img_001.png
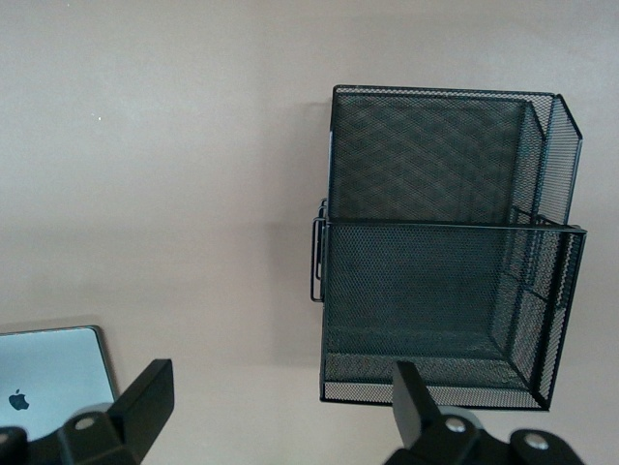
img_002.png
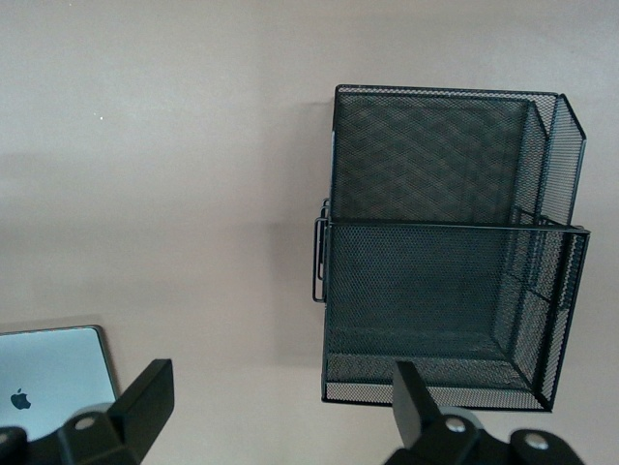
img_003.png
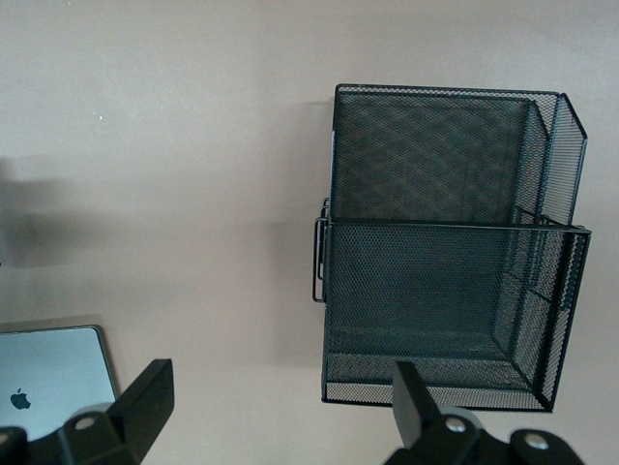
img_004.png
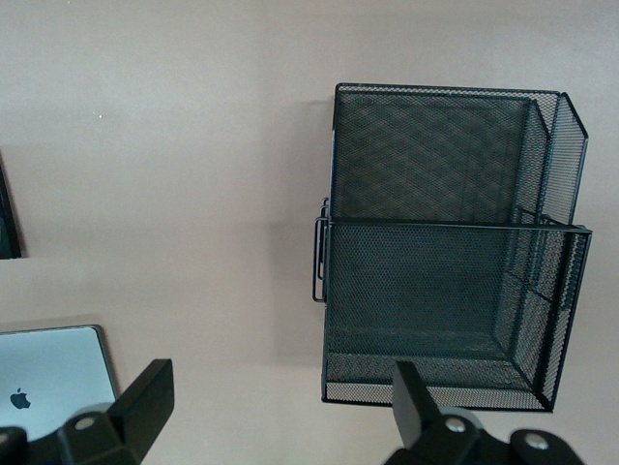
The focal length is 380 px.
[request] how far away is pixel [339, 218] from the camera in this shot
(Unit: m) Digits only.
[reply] 0.361
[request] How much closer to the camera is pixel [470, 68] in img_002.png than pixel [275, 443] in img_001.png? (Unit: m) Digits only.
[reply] 0.141
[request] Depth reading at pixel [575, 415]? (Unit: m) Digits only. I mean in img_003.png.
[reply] 0.561
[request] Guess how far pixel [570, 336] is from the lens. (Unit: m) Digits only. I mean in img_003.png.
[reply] 0.531
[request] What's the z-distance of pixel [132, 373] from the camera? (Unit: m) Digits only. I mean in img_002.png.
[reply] 0.578
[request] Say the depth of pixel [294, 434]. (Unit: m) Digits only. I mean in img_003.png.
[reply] 0.592
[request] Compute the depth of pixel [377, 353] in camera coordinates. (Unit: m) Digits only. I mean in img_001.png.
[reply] 0.508
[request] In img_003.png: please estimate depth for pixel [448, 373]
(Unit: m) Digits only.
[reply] 0.444
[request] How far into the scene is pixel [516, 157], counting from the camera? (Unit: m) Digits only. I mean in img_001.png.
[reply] 0.478
